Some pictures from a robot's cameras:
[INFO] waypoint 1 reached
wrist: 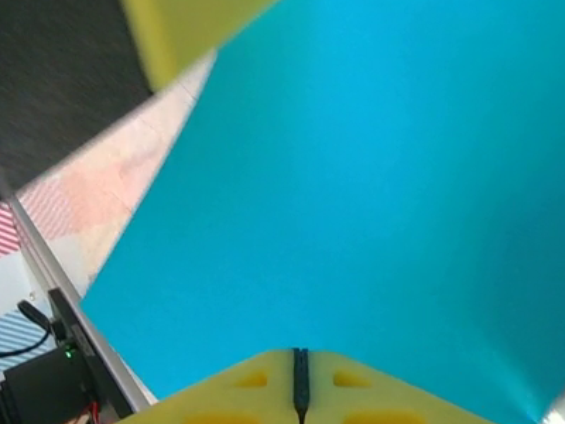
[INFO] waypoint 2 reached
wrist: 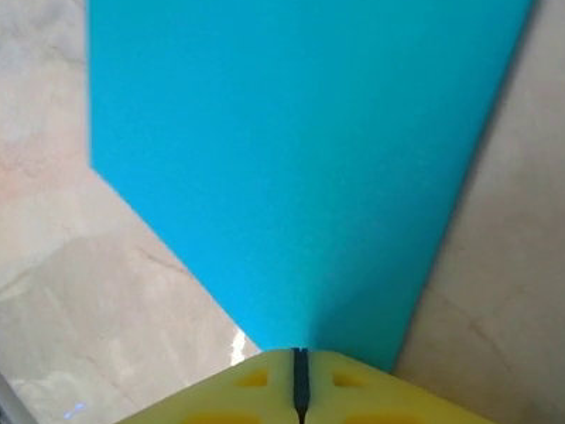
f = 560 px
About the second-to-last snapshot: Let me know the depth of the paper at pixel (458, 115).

Estimated at 88 mm.

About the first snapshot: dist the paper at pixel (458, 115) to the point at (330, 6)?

My estimate is 35 mm.

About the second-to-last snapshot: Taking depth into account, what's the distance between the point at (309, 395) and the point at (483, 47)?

Somewhere around 55 mm.

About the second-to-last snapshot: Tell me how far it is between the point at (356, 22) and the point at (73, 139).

Somewhere around 54 mm.

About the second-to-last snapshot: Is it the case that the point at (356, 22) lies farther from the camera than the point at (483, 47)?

Yep

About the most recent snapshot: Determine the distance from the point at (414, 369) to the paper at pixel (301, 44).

The distance is about 52 mm.

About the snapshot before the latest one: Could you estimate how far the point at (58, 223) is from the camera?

Depth: 438 mm.

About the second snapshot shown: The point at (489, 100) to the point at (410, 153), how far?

Somewhere around 13 mm.

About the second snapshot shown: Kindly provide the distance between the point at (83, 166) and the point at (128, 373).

It's about 68 mm.

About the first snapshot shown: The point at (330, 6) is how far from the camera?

The depth is 105 mm.

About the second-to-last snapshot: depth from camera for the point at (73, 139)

94 mm.

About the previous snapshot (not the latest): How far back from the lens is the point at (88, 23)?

Its depth is about 85 mm.

